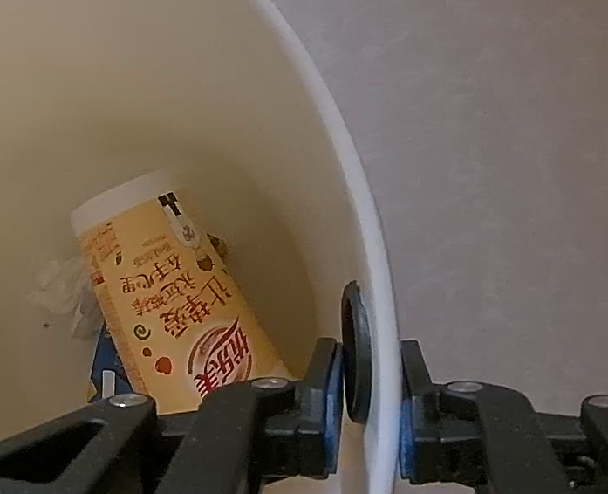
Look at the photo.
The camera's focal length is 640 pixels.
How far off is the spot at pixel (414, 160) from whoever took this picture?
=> roughly 15.1in
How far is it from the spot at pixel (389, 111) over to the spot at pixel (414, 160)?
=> roughly 1.4in
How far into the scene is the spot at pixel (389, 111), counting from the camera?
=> roughly 15.2in
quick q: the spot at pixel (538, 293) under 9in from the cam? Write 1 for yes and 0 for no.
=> 0
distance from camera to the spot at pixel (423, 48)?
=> roughly 15.3in
